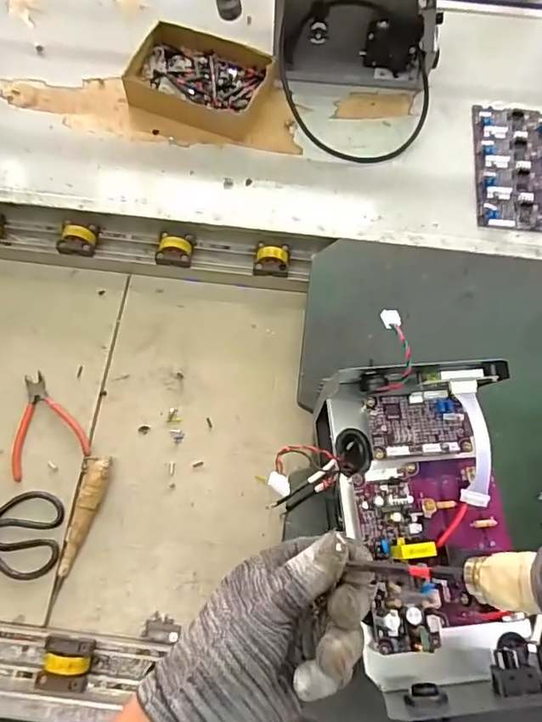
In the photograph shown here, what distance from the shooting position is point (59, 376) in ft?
2.449

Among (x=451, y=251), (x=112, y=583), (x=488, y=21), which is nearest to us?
(x=112, y=583)

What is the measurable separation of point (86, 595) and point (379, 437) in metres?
0.431

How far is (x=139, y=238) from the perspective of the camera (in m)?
0.795

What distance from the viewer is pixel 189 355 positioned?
0.769m

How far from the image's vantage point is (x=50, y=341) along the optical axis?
0.774 metres

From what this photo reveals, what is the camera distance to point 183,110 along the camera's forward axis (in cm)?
80.8

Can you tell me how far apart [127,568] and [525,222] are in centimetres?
73.6

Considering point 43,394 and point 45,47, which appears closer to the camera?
point 43,394

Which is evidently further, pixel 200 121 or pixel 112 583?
pixel 200 121

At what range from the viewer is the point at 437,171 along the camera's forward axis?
2.654 ft

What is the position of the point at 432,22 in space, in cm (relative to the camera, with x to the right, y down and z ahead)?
(24.3, -50.9, 77.7)

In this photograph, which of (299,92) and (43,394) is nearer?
(43,394)

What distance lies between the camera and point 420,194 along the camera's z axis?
794 millimetres

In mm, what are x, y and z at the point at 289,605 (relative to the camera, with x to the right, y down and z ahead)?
(11, 142, 300)

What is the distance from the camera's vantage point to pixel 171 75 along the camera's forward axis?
0.834m

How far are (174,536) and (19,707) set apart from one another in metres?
0.233

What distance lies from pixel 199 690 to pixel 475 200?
0.740 meters

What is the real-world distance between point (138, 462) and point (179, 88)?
578 mm

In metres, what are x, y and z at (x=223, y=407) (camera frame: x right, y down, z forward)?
(-0.068, 0.067, 0.744)

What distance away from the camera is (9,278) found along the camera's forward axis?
800mm

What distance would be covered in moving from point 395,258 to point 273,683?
22.57 inches

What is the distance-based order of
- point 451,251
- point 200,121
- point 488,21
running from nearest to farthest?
point 451,251 < point 200,121 < point 488,21
